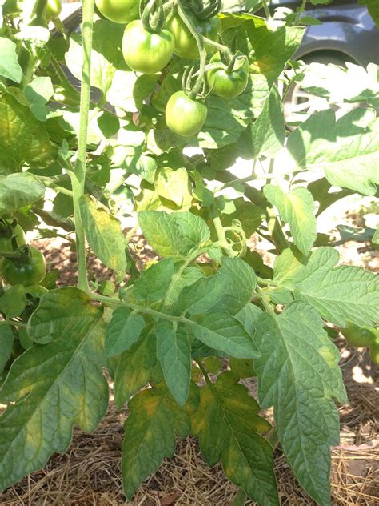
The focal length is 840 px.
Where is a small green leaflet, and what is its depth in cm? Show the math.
Pixel: (301, 391)
Endpoints: (288, 306), (320, 503)
Size in pixels = √((320 − 288)² + (503 − 306)²) = 200 px
True size ≈ 14.8 cm
Distance from the camera = focal length × true size ÷ size in pixels = 840 × 14.8 ÷ 200 = 62.2 cm
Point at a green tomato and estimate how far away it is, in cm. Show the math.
Pixel: (189, 39)
Endpoints: (174, 38), (220, 30)
Size in pixels = √((220 − 174)² + (38 − 30)²) = 47 px
True size ≈ 3.4 cm
Distance from the camera = focal length × true size ÷ size in pixels = 840 × 3.4 ÷ 47 = 60.8 cm
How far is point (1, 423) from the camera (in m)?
0.601
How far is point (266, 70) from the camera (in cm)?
70.3
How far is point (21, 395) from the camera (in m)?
0.607
